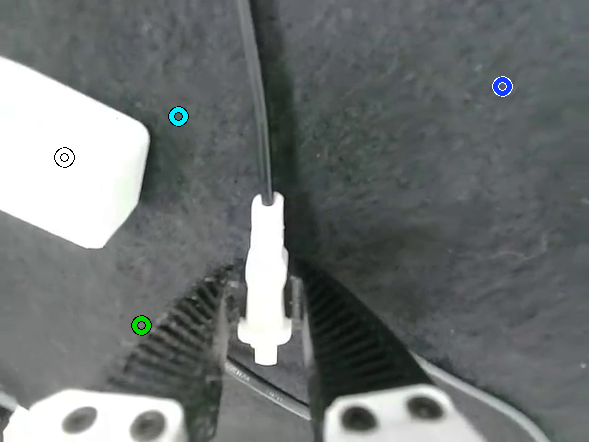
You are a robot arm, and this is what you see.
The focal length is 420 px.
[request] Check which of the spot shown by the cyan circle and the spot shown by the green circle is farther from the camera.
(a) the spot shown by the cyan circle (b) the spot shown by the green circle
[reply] b
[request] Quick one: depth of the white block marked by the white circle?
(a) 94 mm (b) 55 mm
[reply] a
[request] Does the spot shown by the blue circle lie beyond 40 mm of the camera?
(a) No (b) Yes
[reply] b
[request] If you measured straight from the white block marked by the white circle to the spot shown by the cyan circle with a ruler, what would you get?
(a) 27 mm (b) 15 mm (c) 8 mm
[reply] a
